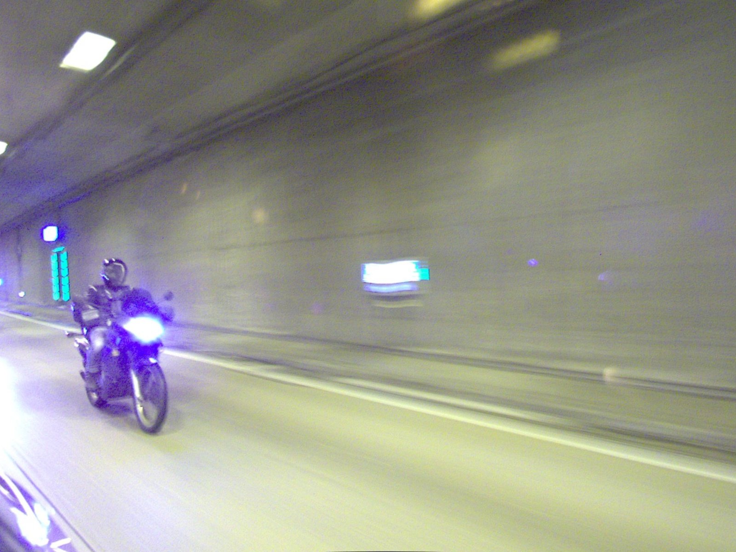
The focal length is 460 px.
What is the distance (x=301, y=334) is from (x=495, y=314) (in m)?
4.34

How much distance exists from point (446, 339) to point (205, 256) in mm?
7473

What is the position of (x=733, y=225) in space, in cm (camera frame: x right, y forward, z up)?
(373, 453, 50)

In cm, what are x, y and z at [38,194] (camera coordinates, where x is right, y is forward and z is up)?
(-1419, 2044, 342)

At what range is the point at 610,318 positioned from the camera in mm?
5376

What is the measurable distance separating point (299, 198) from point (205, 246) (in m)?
3.90

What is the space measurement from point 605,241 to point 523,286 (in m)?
1.17

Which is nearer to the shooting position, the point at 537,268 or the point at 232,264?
the point at 537,268

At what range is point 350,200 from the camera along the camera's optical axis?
27.1ft

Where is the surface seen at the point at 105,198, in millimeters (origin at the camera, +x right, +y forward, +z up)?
(-9656, 17305, 2787)

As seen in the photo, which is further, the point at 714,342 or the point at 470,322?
the point at 470,322

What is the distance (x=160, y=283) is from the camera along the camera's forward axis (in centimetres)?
1404

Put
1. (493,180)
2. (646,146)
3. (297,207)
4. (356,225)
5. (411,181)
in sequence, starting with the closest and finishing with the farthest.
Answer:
(646,146), (493,180), (411,181), (356,225), (297,207)

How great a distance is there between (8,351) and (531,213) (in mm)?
11240

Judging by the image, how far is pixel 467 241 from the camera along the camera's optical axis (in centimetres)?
665

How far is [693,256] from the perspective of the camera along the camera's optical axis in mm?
4750

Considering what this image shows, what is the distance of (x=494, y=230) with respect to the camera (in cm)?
638

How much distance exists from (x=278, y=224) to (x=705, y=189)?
7.47m

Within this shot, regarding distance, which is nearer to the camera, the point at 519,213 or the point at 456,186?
the point at 519,213

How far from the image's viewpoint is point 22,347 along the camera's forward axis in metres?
10.8

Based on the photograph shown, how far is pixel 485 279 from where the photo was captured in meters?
6.50

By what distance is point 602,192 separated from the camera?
5.34m

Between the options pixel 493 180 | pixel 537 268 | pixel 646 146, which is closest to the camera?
pixel 646 146
